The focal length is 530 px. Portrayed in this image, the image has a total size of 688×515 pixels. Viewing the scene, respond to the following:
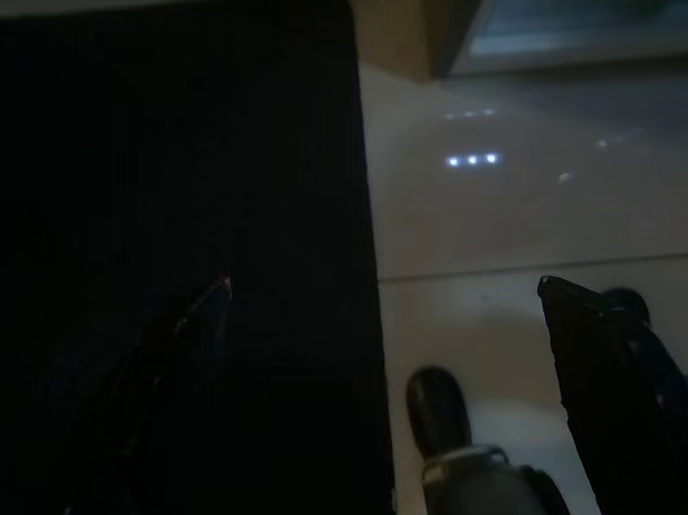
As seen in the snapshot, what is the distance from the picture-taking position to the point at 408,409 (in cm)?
62.4

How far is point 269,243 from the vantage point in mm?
642

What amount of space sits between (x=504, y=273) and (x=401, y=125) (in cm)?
22.0

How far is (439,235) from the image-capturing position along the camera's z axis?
0.640m

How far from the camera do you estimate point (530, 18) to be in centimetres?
49.5

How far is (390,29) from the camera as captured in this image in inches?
25.95

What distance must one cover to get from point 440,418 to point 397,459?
74 mm

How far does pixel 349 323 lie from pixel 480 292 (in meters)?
0.161

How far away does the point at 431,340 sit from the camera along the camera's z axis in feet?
2.067

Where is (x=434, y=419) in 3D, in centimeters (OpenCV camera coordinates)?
(10.1, 18.2, 59.6)

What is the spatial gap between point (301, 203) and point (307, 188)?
1.9cm

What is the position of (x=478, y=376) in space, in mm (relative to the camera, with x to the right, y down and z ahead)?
(159, 141, 624)

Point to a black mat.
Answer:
[147, 262]

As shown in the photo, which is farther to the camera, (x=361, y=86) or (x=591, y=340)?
(x=361, y=86)

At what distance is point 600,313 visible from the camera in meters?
0.087

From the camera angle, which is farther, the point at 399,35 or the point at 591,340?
the point at 399,35

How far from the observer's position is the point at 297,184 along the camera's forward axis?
2.124 ft
